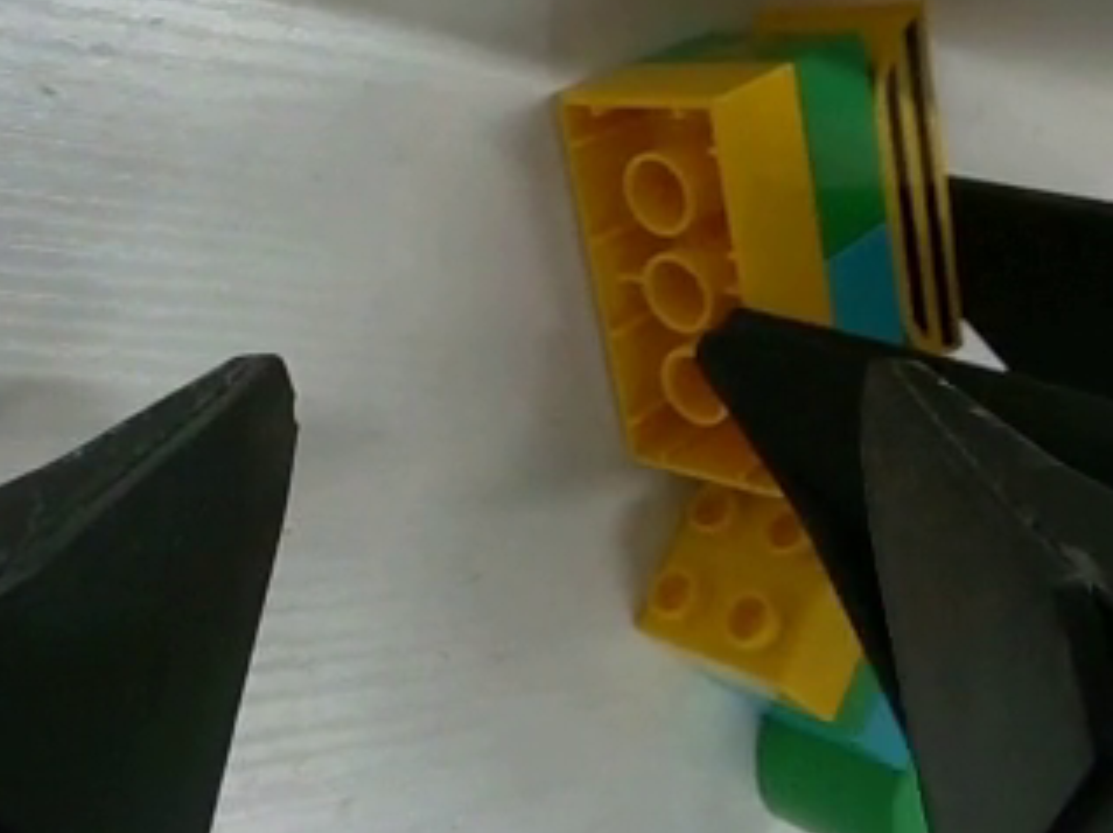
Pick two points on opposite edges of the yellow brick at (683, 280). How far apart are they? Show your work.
Real span: about 3.6 cm
Edges: (597, 294), (821, 259)
Span in pixels = sqrt((821 - 597)^2 + (294 - 259)^2) = 227 px
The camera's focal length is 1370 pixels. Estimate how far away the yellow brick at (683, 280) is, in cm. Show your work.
Depth = focal length * real span / span in pixels = 1370 * 3.6 / 227 = 21.7 cm
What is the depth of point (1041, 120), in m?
0.324
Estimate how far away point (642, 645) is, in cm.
23.5
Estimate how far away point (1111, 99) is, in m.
0.328
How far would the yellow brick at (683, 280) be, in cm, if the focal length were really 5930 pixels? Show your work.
Depth = focal length * real span / span in pixels = 5930 * 3.6 / 227 = 94.0 cm
